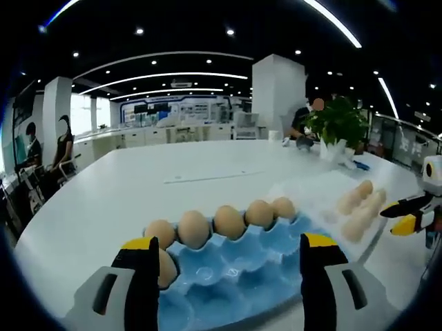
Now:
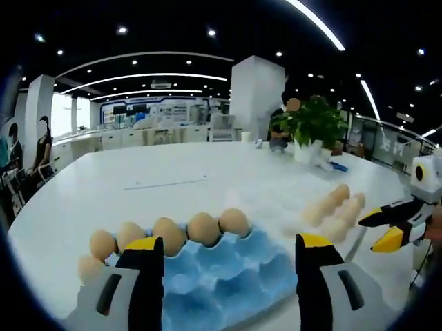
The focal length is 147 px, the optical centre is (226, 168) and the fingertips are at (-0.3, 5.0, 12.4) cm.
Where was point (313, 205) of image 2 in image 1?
[341, 198]
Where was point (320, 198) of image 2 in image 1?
[346, 192]
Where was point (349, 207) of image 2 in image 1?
[373, 199]
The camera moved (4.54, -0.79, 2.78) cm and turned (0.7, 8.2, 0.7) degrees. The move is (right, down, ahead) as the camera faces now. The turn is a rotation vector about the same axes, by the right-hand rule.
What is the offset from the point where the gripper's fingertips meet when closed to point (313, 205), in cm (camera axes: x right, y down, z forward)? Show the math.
Match in image 1: (341, 198)
Lens distortion: too large to triangulate
Depth by eye ≈ 21.3 cm
Right of the camera ≈ 15.0 cm
Down from the camera ≈ 6.3 cm
From the fingertips = (right, down, depth) - fingertips = (15.0, 6.3, 21.3) - (-0.3, 5.0, 12.4) = (15.3, 1.3, 8.9) cm
Between the fingers? no
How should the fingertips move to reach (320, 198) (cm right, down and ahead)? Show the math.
Match in image 1: (346, 192)
Lens distortion: too large to triangulate
Depth by eye ≈ 27.3 cm
Right of the camera ≈ 20.9 cm
Down from the camera ≈ 6.5 cm
From the fingertips = (right, down, depth) - fingertips = (20.9, 6.5, 27.3) - (-0.3, 5.0, 12.4) = (21.2, 1.5, 14.9) cm
Between the fingers? no
